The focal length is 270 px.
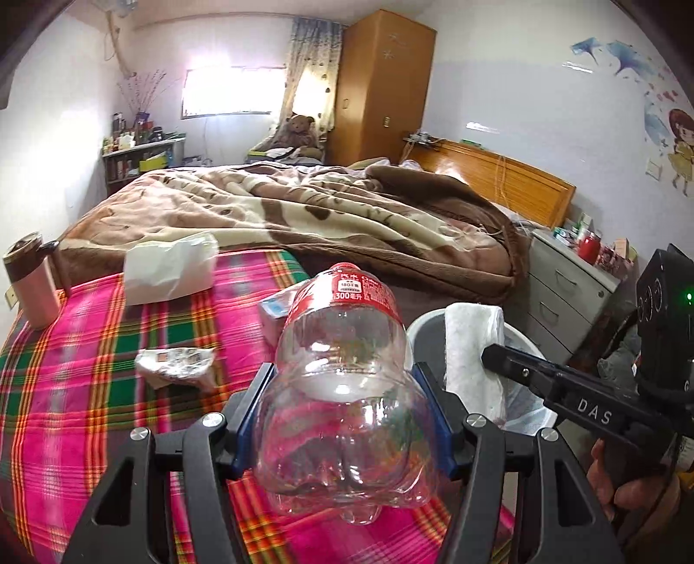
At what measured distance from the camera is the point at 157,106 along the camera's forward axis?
150.9 cm

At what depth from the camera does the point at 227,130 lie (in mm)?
1993

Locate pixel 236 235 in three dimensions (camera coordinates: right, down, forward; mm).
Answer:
(-249, -149, 579)

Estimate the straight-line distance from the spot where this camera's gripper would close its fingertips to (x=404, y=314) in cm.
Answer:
54.6

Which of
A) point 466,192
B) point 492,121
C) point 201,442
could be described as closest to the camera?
point 201,442

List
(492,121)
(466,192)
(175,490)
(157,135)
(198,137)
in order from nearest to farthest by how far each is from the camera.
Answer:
(175,490)
(466,192)
(492,121)
(157,135)
(198,137)

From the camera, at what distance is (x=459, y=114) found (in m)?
1.46

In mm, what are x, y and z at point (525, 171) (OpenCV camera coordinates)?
(969, -680, 1056)

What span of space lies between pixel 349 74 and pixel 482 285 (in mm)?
2218

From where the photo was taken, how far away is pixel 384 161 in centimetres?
171.0

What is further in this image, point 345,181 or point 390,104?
point 390,104

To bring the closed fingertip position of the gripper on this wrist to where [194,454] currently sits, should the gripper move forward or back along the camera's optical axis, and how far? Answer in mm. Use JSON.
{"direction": "back", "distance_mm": 76}

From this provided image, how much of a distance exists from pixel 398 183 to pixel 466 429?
1242 mm

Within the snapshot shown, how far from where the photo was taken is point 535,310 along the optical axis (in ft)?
2.74

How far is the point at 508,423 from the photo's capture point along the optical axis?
33.2cm

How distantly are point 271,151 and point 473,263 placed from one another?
2.07 meters

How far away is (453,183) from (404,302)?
73.3 cm

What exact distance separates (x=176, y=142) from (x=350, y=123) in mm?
1464

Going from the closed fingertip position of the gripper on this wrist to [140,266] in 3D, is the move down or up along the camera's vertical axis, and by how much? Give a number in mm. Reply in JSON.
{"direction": "up", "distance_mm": 79}

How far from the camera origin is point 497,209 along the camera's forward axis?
958mm

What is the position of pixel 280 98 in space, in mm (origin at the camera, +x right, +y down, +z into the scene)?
(-582, -1875, 1930)

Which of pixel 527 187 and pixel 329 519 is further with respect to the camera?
pixel 527 187

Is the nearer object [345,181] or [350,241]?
[350,241]

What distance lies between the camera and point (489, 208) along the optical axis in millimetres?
981

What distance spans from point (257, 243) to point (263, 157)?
1.85 metres

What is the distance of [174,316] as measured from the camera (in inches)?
11.54

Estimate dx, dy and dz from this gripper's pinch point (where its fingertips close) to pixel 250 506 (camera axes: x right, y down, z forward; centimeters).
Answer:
(-6.9, 12.0, 1.5)
